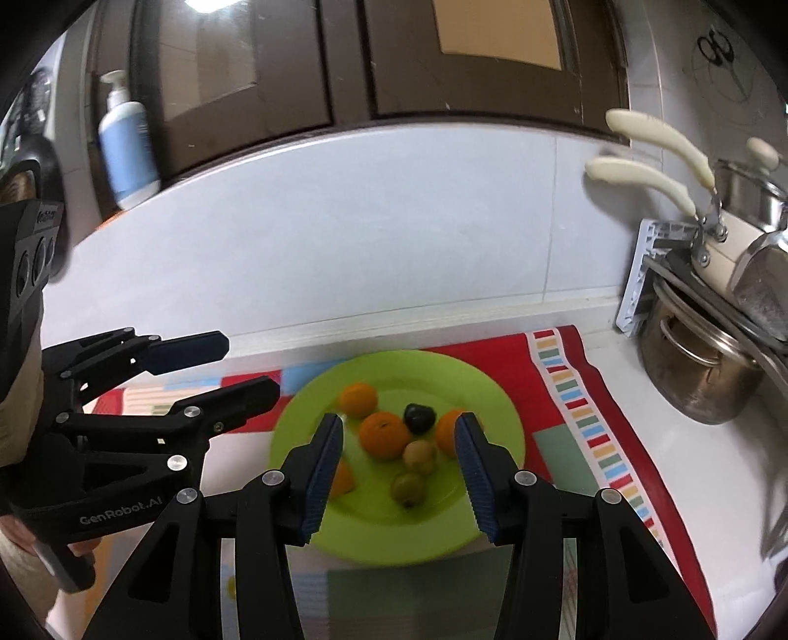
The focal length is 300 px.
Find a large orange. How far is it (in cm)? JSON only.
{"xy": [384, 436], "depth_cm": 22.7}
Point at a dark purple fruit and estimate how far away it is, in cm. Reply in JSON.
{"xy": [419, 418], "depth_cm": 24.7}
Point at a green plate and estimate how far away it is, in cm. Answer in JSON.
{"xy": [365, 528], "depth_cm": 18.6}
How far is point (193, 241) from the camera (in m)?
0.244
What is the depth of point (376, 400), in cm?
27.2
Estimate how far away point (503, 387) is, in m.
0.291
